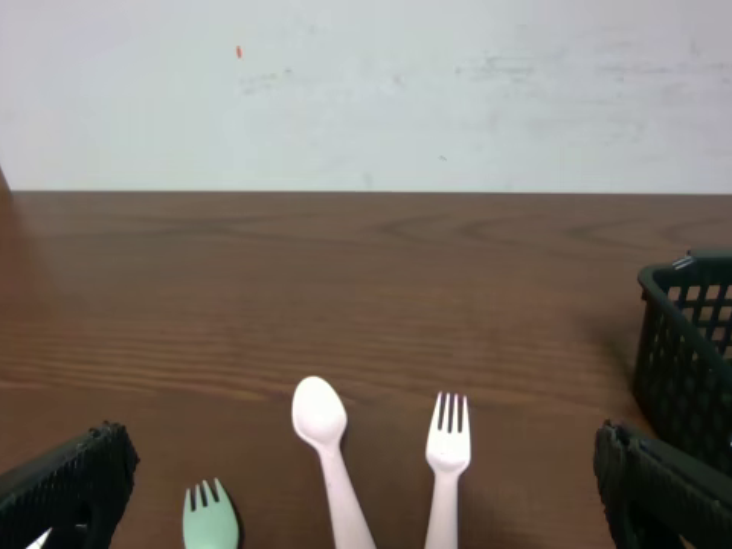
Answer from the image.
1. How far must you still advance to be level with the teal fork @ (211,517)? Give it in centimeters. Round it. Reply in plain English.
The approach-axis offset between the TCP and the teal fork @ (211,517) is 10 cm.
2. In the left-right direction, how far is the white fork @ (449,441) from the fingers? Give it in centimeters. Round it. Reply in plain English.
The off-center distance of the white fork @ (449,441) from the gripper centerline is 5 cm to the right.
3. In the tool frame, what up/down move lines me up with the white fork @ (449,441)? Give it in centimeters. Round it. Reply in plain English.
The gripper's vertical error to the white fork @ (449,441), expressed in its own frame, is 15 cm down.
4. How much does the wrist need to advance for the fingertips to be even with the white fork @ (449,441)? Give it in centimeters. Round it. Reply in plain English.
The along-axis distance from the fingertips to the white fork @ (449,441) works out to 15 cm.
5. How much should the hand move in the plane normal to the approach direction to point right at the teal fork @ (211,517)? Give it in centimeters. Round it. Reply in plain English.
Aligning the claw with the teal fork @ (211,517) in the gripper's frame takes 7 cm to the left and 15 cm down.
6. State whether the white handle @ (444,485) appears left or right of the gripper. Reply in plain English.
In this image, the white handle @ (444,485) sits on the gripper's right.
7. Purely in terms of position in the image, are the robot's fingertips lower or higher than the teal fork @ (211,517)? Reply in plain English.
In the image, the robot's fingertips appear higher than the teal fork @ (211,517).
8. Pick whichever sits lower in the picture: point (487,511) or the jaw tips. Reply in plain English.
In the picture, point (487,511) appears lower than the jaw tips.
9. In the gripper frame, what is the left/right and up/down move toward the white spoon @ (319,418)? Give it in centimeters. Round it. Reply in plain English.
The sideways and vertical offset from the gripper's axis to the white spoon @ (319,418) is 2 cm to the left and 14 cm down.
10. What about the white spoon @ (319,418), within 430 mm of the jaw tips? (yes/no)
Yes.
